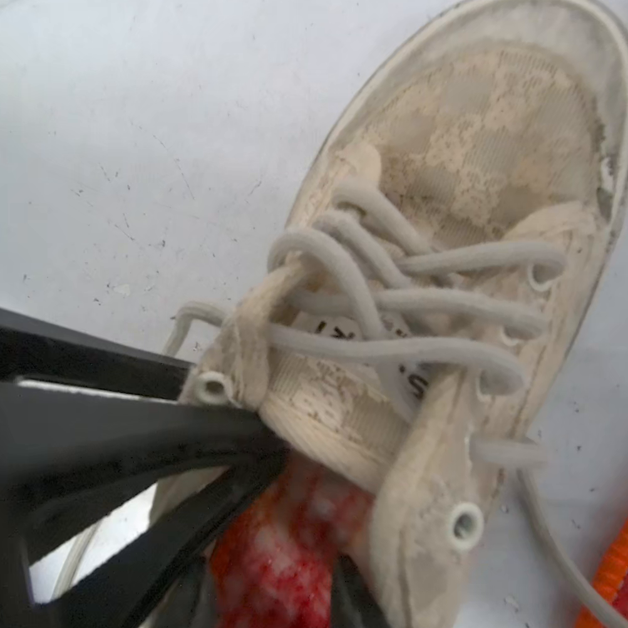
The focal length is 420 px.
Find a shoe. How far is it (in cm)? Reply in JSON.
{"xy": [394, 344], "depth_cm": 8.8}
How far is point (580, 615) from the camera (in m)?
0.13
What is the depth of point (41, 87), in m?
0.23
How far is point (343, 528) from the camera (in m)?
0.10
